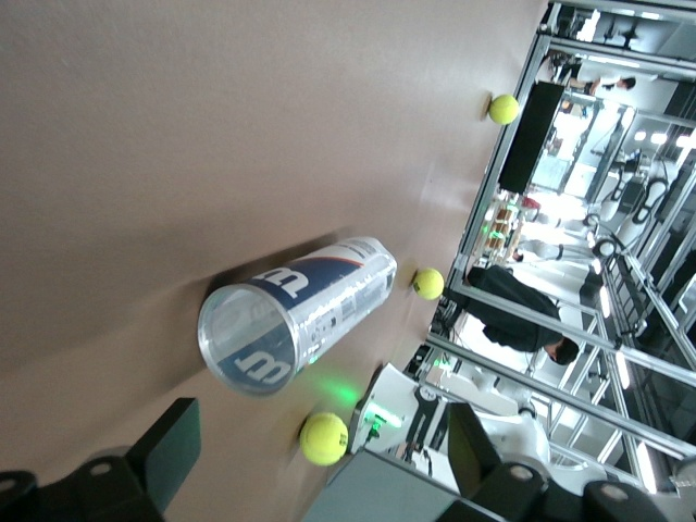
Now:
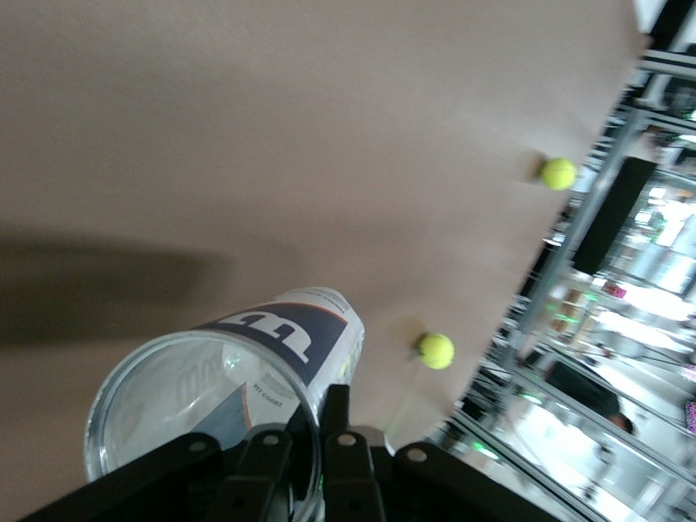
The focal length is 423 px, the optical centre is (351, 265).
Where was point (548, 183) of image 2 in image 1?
[498, 119]
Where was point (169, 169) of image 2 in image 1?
[304, 168]
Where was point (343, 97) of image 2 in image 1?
[394, 78]
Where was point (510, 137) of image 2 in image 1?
[475, 84]
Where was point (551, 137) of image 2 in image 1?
[497, 77]
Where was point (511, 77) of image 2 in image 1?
[481, 31]
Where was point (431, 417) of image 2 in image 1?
[413, 343]
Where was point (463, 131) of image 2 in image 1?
[452, 87]
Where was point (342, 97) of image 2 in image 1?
[394, 78]
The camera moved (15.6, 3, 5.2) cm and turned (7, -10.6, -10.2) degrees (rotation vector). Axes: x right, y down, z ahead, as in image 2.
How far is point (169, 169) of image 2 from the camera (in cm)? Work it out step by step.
Match in image 1: (304, 168)
Lens distortion: small
Corrected for the turn = (304, 168) rotated by (-7, 10.6, 10.2) degrees = (395, 221)
Parallax in x = 395 - 169 = 226 px
Pixels from centre = 395 - 351 = 44 px
Depth = (focal length * move right - pixels from centre * move ahead) / parallax = (423 * 15.6 - 44 * 5.2) / 226 = (6598.8 - 228.8) / 226 = 6370 / 226 = 28.2 cm
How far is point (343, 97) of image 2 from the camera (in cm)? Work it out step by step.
Match in image 1: (394, 78)
Lens distortion: small
Corrected for the turn = (394, 78) rotated by (-7, 10.6, 10.2) degrees = (500, 148)
Parallax in x = 500 - 343 = 157 px
Pixels from centre = 500 - 351 = 149 px
Depth = (focal length * move right - pixels from centre * move ahead) / parallax = (423 * 15.6 - 149 * 5.2) / 157 = (6598.8 - 774.8) / 157 = 5824 / 157 = 37.1 cm
